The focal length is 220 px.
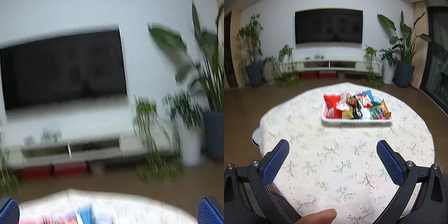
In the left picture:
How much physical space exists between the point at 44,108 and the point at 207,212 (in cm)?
229.2

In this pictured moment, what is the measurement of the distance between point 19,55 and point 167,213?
7.262 feet

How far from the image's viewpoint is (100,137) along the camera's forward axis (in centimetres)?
209.1

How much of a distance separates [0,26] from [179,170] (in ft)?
8.32

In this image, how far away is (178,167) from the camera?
203.2cm

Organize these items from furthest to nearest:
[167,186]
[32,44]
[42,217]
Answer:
[32,44], [167,186], [42,217]

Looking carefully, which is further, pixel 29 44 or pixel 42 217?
pixel 29 44

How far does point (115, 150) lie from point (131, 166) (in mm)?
368

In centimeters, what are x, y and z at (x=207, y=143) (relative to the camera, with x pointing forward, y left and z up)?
(218.5, -104.4, -32.8)

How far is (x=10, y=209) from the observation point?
9.2 cm

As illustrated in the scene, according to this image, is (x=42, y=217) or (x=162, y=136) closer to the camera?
(x=42, y=217)

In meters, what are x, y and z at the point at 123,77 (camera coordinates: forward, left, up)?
(2.334, -0.132, 0.379)

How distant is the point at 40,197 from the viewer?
171.6 cm

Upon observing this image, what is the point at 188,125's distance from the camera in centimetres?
209.2

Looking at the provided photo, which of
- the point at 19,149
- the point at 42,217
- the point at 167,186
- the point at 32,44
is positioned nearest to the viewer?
the point at 42,217

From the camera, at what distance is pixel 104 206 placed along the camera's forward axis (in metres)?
0.63

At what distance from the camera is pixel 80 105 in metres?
2.32

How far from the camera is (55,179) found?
2098 millimetres

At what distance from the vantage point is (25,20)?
218.3 centimetres

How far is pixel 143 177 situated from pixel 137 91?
924 mm

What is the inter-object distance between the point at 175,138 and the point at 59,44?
1590mm

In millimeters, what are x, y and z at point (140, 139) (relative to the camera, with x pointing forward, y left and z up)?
(2050, -276, -263)
